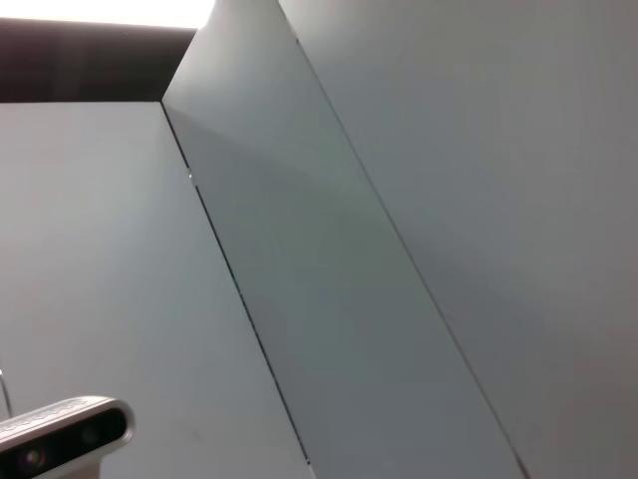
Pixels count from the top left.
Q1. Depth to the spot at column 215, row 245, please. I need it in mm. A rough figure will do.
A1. 1111 mm, roughly.

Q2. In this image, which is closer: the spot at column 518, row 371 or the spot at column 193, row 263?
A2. The closer one is the spot at column 518, row 371.

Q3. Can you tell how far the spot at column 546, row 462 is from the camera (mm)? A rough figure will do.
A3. It's roughly 650 mm from the lens.

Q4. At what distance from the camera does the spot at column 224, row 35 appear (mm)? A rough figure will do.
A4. The depth is 1000 mm.

